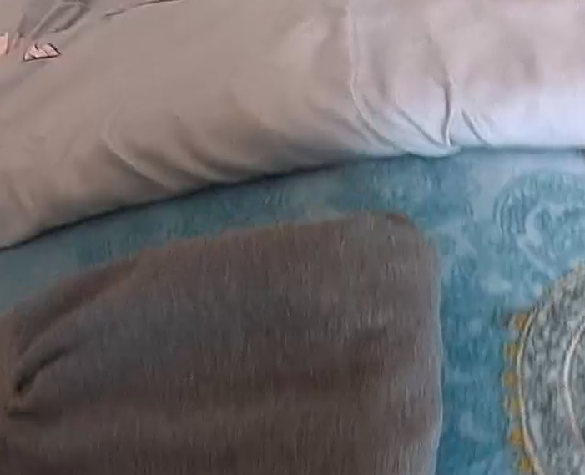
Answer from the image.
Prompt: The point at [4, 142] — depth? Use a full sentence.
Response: The camera sees the point at [4, 142] at a depth of 43.2 centimetres.

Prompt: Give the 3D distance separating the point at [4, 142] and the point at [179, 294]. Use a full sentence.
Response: The point at [4, 142] and the point at [179, 294] sit about 33.5 centimetres from each other.

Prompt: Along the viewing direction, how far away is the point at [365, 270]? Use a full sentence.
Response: From the viewpoint of this photo, the point at [365, 270] is 20.4 centimetres away.

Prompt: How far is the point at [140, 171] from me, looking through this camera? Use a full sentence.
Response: The range from the camera to the point at [140, 171] is 35.8 centimetres.

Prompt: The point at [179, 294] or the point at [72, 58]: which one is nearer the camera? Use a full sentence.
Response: In the comparison between the point at [179, 294] and the point at [72, 58], the closer to the camera is the point at [179, 294].

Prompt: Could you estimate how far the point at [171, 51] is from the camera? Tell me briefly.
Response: The point at [171, 51] sits 41.9 centimetres from the camera.

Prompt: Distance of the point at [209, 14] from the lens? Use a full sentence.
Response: Measured from the camera, the point at [209, 14] is 45.5 centimetres away.

